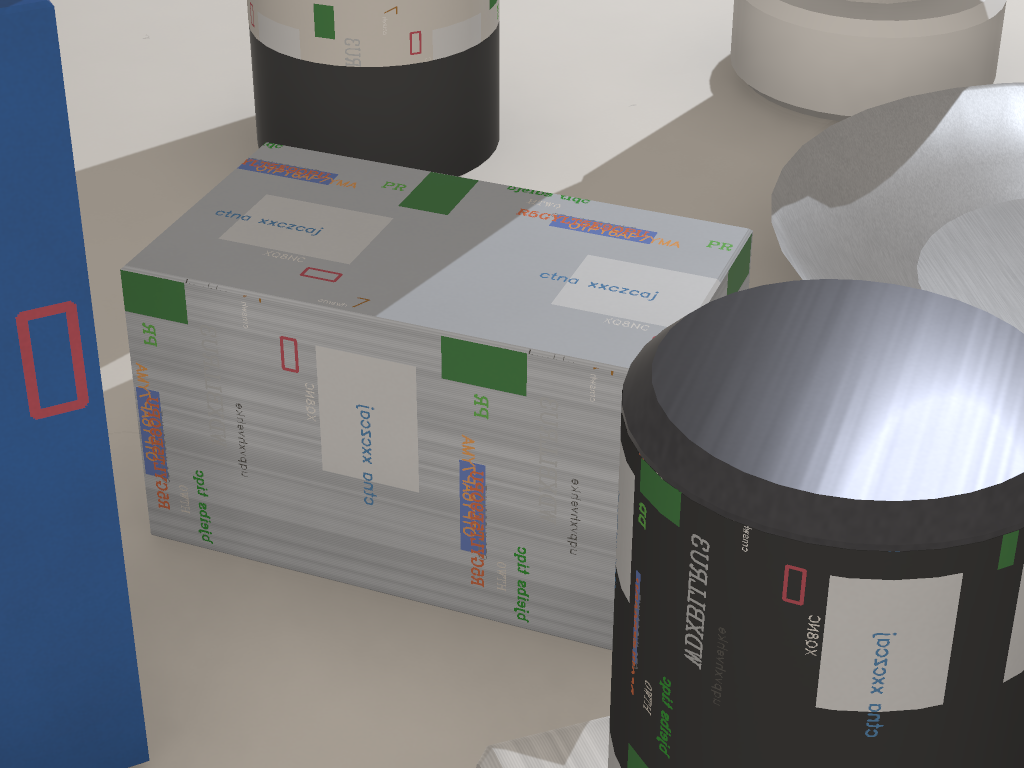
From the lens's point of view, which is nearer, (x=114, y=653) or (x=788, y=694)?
(x=788, y=694)

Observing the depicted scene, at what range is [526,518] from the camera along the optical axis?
1.342ft

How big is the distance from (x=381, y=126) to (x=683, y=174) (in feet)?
0.307

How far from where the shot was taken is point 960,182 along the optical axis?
1.925 feet

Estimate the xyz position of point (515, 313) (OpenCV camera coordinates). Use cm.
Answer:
(0.1, -1.4, 39.9)

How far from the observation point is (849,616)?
261 millimetres

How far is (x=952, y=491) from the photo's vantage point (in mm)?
258

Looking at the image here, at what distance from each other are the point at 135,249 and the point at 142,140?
0.072 m

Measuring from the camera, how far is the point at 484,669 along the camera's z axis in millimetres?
415

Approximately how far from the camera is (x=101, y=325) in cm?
53.2

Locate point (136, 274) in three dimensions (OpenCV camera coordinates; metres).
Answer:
(-0.078, -0.023, 0.415)

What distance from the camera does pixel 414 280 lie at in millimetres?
411

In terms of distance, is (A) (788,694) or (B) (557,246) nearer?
(A) (788,694)

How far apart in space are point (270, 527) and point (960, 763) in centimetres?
19.7

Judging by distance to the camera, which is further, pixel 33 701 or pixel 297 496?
pixel 297 496

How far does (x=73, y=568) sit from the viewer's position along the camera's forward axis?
0.360 m

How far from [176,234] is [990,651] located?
21.9 centimetres

